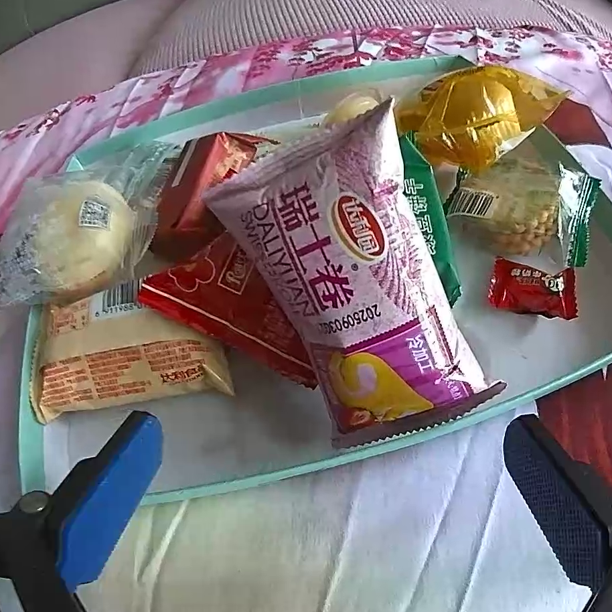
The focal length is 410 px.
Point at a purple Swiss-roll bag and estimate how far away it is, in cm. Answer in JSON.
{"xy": [349, 278], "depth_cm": 10.7}
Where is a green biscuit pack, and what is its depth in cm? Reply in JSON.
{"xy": [523, 210], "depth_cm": 16.7}
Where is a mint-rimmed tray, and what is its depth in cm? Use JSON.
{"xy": [32, 424], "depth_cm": 14.3}
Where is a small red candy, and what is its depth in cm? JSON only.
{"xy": [531, 286], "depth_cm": 16.3}
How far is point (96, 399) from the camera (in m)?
0.155
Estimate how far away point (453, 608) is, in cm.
11.1
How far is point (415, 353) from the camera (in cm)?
11.1
